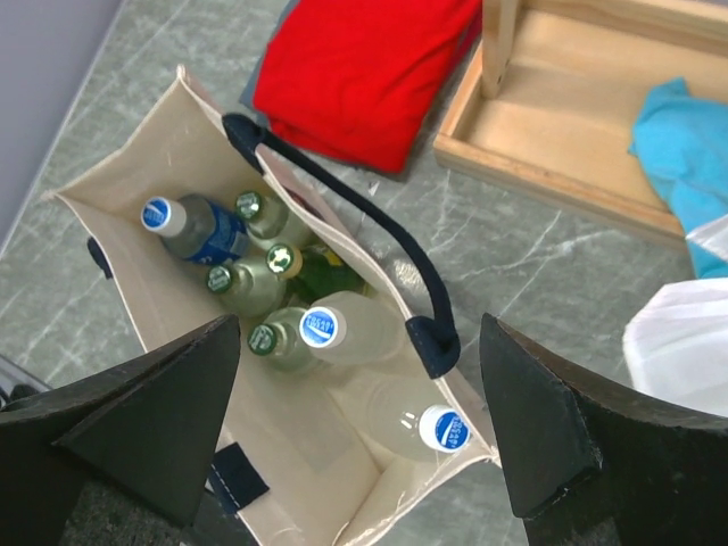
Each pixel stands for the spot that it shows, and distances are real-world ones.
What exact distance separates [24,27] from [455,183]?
0.653m

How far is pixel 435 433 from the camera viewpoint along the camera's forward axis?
0.301 metres

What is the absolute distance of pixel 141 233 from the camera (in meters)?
0.393

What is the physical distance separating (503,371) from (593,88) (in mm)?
504

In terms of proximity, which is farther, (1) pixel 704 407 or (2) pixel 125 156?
(2) pixel 125 156

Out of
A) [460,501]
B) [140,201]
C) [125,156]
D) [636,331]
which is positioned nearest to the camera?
[636,331]

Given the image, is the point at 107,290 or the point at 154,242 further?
the point at 107,290

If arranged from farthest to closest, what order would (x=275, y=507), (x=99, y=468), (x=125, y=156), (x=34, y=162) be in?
(x=34, y=162) > (x=125, y=156) > (x=275, y=507) > (x=99, y=468)

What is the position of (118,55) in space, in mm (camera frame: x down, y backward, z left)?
(-333, -683, 392)

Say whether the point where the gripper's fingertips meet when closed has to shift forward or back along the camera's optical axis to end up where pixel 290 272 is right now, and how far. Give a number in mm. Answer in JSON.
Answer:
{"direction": "forward", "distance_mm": 214}

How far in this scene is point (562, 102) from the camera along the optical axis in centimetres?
51.3

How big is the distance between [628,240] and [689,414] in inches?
18.62

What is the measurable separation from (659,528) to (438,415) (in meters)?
0.257

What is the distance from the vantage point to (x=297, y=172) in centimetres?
58.0

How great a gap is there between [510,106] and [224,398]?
1.641ft

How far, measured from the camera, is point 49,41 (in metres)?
0.667

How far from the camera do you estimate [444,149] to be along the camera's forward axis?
1.609 feet

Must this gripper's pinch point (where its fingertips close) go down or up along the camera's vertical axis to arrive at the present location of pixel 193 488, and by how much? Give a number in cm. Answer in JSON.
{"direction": "down", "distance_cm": 3.7}

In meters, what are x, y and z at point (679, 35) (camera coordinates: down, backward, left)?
(-0.255, -0.480, -0.333)

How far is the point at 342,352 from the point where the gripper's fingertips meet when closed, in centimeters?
20.3

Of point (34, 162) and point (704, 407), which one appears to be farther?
point (34, 162)

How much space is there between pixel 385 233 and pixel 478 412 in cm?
30.8

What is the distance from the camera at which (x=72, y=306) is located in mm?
629

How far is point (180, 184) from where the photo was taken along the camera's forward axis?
0.380 metres

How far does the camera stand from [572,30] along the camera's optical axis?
52.2cm

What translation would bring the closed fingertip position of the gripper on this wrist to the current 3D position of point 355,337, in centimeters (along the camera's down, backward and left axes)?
(3.3, -19.9, 0.8)

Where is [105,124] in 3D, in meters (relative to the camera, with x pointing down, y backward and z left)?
(-0.220, -0.668, 0.403)
